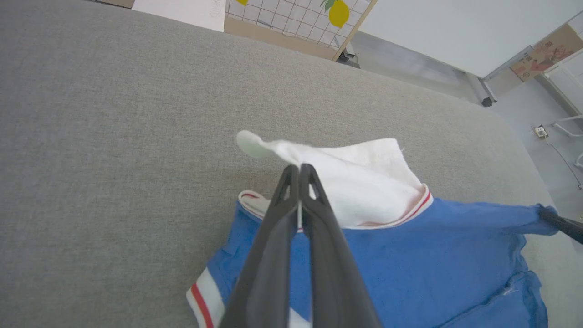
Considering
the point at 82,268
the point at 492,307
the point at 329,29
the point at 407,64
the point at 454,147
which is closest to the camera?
the point at 82,268

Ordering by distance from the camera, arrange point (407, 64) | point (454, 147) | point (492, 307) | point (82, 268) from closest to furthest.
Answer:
point (82, 268), point (492, 307), point (454, 147), point (407, 64)

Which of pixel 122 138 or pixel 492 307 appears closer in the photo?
pixel 122 138

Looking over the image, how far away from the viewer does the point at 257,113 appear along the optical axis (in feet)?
0.82

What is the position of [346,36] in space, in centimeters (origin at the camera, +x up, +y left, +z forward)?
(45.9, -21.6, 84.6)

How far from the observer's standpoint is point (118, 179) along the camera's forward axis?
0.17 m

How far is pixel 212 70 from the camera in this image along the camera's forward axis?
254mm

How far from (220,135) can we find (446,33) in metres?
1.28

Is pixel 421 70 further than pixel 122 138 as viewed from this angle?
Yes

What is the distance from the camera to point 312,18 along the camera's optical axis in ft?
2.55

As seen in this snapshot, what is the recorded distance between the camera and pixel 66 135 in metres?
0.17

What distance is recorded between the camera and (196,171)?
0.650ft

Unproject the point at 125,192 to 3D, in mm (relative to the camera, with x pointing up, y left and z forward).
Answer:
(-30, 131, 173)

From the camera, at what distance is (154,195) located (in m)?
0.18

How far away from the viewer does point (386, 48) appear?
3.807 ft

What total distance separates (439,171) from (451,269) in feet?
0.44

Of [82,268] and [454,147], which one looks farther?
[454,147]

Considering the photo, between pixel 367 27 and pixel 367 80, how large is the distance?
2.741 feet

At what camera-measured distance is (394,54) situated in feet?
3.86

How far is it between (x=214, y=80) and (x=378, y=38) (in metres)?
1.13

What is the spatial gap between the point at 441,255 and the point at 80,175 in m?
0.38

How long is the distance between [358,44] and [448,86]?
0.65 m

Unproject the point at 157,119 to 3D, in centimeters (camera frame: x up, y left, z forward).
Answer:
(3.4, 12.4, 20.5)
